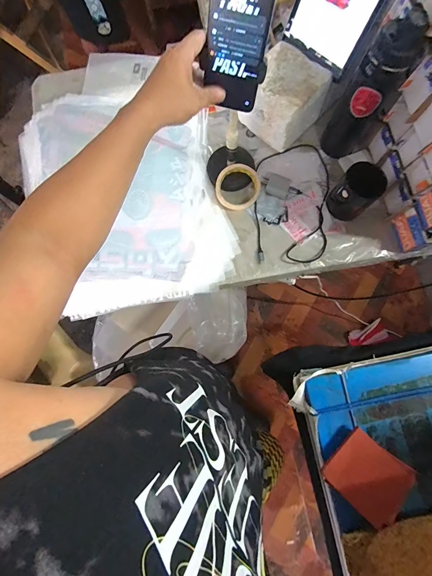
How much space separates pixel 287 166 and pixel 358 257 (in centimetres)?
26.2

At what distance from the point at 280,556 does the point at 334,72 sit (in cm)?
163.8

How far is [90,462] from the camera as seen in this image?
16.4cm

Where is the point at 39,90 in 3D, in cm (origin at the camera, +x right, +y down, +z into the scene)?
(-43.3, -48.6, 73.7)

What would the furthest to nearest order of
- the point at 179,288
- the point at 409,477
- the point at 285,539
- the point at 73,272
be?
the point at 285,539
the point at 179,288
the point at 409,477
the point at 73,272

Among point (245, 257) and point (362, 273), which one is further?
point (362, 273)

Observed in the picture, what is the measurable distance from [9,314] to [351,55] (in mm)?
708

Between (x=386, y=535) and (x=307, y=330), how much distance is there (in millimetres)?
1033

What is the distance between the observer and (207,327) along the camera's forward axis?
2.667ft

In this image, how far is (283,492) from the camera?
127.1 cm

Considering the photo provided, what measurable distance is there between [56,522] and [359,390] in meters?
0.39

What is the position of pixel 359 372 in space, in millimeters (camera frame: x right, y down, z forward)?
(201, 118, 421)

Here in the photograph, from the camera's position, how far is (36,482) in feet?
0.47

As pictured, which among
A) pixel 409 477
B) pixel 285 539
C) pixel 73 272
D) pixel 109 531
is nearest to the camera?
pixel 109 531

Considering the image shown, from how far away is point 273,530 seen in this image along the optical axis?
1243 millimetres

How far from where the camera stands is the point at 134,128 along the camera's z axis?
14.23 inches

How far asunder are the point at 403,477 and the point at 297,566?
1186 mm

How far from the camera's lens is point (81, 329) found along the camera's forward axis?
56.81 inches

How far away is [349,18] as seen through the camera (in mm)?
545

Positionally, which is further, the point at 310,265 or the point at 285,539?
the point at 285,539

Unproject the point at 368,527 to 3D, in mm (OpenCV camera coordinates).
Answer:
(191, 299, 375)

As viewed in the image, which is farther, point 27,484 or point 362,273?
point 362,273

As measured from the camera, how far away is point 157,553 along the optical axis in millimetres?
163
